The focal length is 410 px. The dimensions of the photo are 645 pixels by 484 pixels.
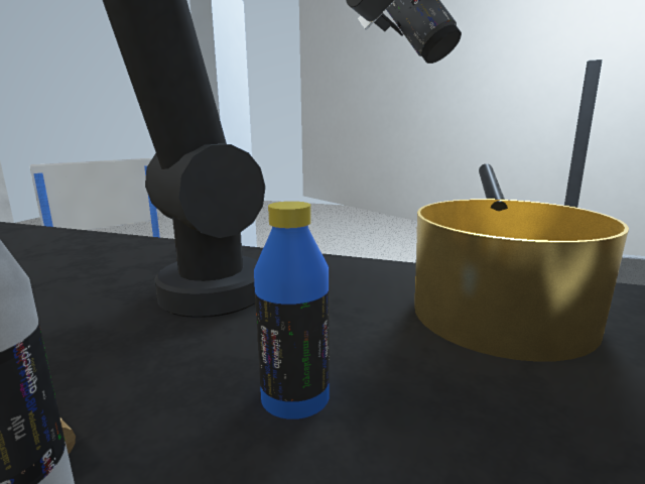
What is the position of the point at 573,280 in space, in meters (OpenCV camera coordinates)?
(0.216, 0.033, 0.354)

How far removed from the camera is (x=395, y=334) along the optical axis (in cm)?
42.8

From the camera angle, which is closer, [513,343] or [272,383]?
[272,383]

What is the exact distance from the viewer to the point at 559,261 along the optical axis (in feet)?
1.141

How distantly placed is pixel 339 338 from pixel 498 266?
0.168m

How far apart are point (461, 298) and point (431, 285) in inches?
1.48

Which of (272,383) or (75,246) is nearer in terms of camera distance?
(272,383)

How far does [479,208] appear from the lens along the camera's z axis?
21.02 inches

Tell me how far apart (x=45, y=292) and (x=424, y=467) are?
1.697 ft

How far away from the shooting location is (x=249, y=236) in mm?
1852

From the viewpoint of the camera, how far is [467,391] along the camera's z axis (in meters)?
0.336

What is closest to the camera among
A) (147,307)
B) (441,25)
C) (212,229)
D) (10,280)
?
(10,280)

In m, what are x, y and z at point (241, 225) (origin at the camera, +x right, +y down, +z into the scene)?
(-0.093, -0.019, 0.470)

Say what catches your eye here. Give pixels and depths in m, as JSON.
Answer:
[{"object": "bottle", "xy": [292, 316], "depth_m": 0.283}, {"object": "jar", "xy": [426, 27], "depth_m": 0.621}, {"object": "pot", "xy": [516, 276], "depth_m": 0.359}]

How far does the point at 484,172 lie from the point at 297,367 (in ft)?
1.574

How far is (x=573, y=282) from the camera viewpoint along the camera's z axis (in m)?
0.354

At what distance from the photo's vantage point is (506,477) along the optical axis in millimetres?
255

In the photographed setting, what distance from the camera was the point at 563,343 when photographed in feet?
1.223
